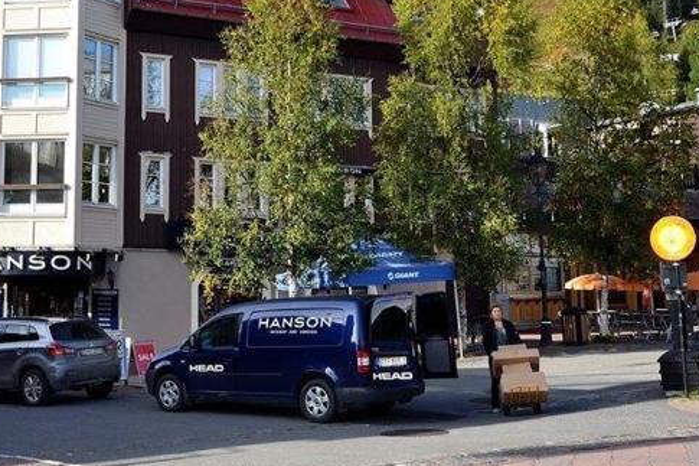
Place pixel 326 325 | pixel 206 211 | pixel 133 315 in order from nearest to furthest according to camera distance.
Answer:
pixel 326 325, pixel 206 211, pixel 133 315

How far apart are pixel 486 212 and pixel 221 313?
1185 cm

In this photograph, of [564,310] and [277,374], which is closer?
[277,374]

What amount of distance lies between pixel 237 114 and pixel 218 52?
747 centimetres

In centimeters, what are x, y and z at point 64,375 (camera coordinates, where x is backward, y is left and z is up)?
(-2092, 543, -271)

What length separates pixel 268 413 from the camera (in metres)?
18.9

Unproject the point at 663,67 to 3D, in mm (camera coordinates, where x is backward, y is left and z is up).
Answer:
(-32812, -9148, 4872)

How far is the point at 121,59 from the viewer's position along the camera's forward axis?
3123 centimetres

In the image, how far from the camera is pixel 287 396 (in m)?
17.8

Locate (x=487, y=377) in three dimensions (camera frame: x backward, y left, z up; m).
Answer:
(-24.73, -2.98, -3.10)

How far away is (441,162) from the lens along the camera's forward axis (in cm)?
2939

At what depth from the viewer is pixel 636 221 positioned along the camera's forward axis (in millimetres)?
31196

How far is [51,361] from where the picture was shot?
68.5 feet

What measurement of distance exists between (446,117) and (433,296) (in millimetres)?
6397

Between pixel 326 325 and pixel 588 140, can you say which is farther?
pixel 588 140

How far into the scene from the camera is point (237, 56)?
26736mm

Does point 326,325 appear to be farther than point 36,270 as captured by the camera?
No

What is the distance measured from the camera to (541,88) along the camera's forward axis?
102ft

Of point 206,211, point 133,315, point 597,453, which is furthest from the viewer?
point 133,315

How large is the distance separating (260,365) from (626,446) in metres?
6.32

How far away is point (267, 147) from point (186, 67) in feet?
26.5

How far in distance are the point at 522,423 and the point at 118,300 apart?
16.6 m

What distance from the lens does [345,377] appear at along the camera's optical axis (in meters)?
17.0
